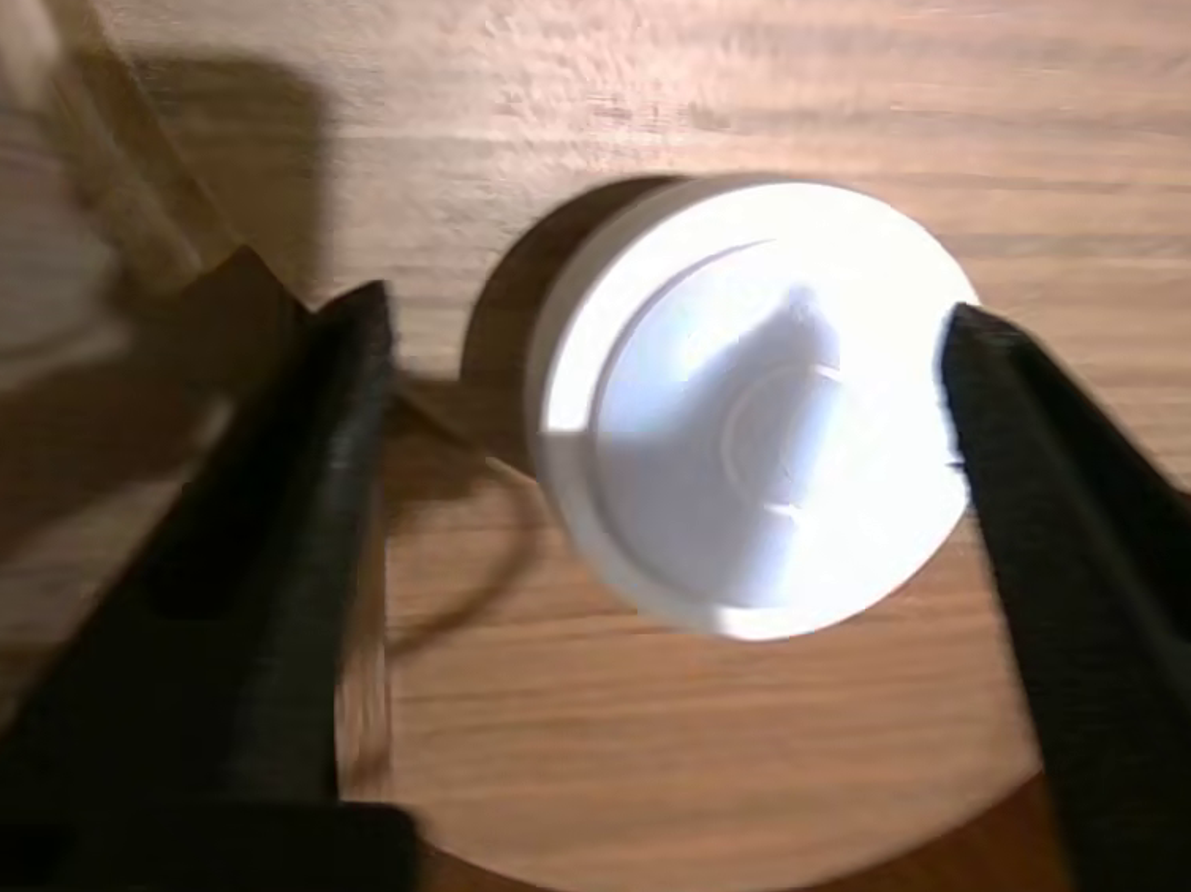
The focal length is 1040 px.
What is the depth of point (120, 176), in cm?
19.3
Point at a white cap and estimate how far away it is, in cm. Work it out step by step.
Pixel: (752, 480)
Edge pixels: (739, 637), (757, 179)
Size in pixels = √((757 - 739)² + (637 - 179)²) = 458 px
True size ≈ 7.5 cm
Depth = focal length · true size / size in pixels = 1040 · 7.5 / 458 = 17.0 cm
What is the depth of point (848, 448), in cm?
16.8
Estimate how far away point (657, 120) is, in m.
0.22
